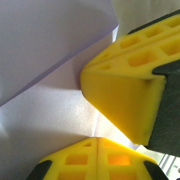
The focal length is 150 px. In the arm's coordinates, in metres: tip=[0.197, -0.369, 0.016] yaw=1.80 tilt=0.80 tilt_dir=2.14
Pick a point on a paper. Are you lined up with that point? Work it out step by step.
Paper: pixel (35, 45)
Going straight down, the gripper lands at: (95, 143)
Error right in the picture ≈ -0.034 m
Error up in the picture ≈ 0.058 m
Picture right, in the arm's axes = (cos(yaw), sin(yaw)) = (cos(1.80), sin(1.80)) = (-0.227, 0.974)
Picture up, in the arm's axes = (-sin(yaw), cos(yaw)) = (-0.974, -0.227)
Move = error right · picture right + error up · picture up = -0.034 · (-0.227, 0.974) + 0.058 · (-0.974, -0.227) = (-0.049, -0.046) m
New position = tip + move = (0.197, -0.369) + (-0.049, -0.046) = (0.148, -0.415) m
Distance to move = √((-0.049)² + (-0.046)²) = 0.067 m
Lined up (within 0.02 m)? 0.067 ≥ 0.02, so no
